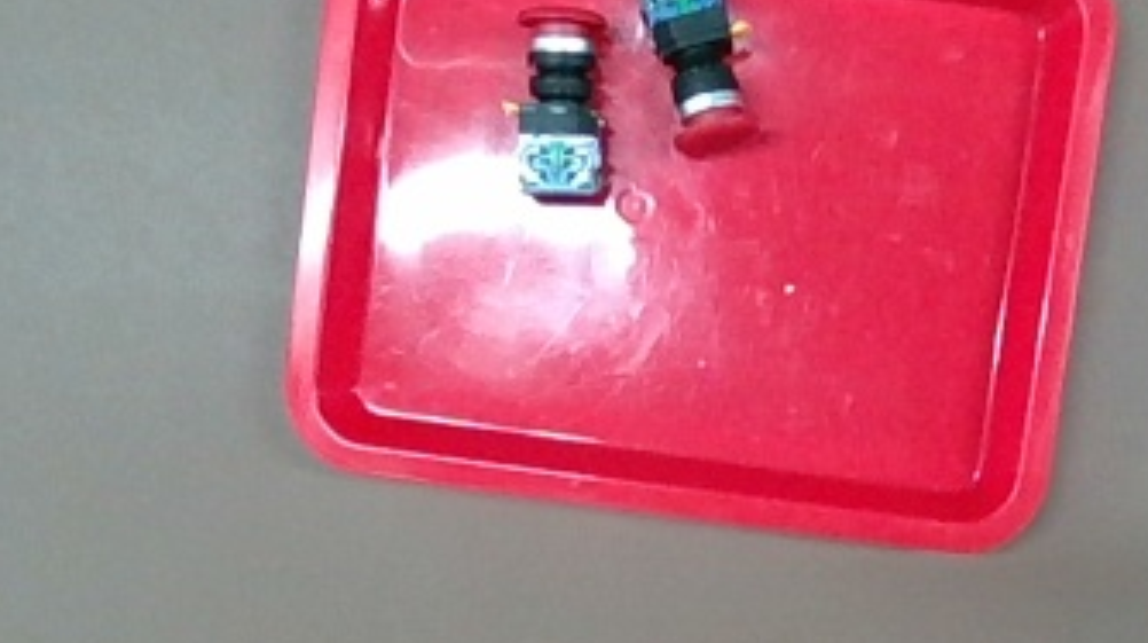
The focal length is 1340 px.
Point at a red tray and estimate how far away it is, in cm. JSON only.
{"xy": [809, 324], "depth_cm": 60.2}
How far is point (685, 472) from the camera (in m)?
0.594
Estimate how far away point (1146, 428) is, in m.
0.613
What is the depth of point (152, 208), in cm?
58.7
